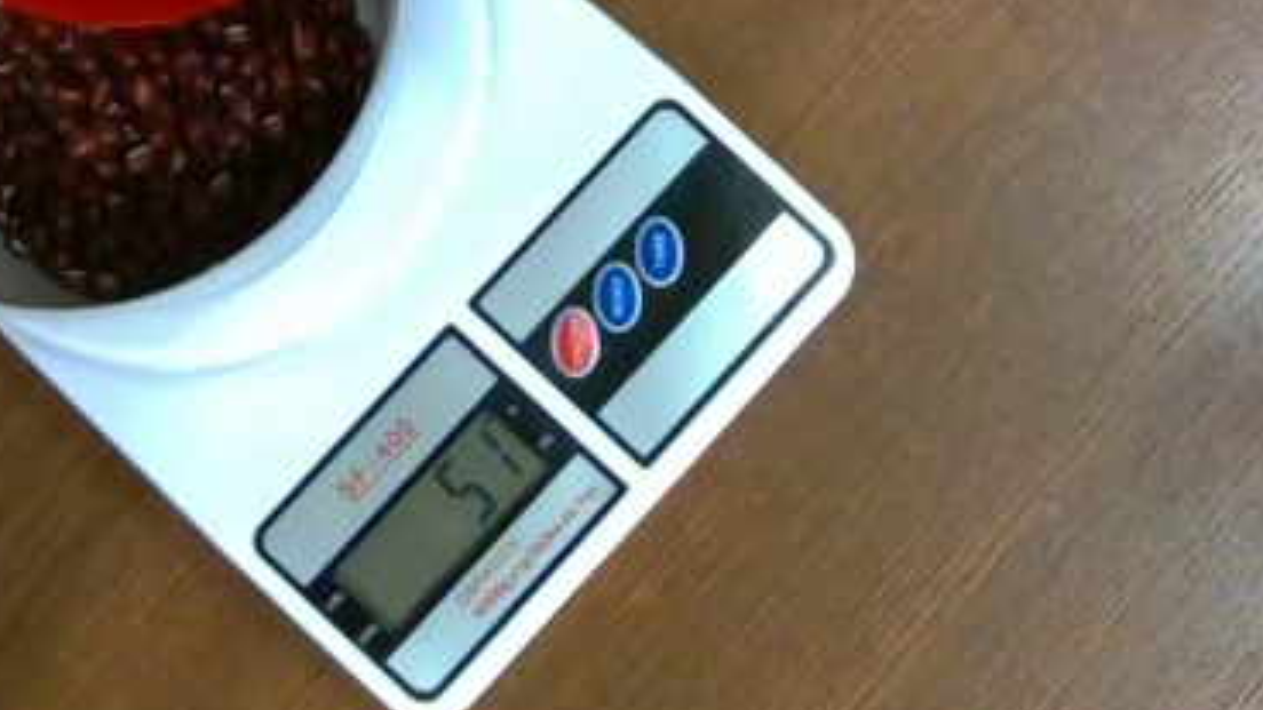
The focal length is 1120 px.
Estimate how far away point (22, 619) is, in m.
0.277
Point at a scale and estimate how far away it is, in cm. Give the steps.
Pixel: (423, 461)
Opposite edges: (193, 519), (625, 35)
Size in the image = sqrt((625 - 193)^2 + (519 - 35)^2) = 649 px
True size ≈ 15.0 cm
Depth = focal length * true size / size in the image = 1120 * 15.0 / 649 = 25.9 cm
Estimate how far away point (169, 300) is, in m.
0.212
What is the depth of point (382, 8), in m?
0.225
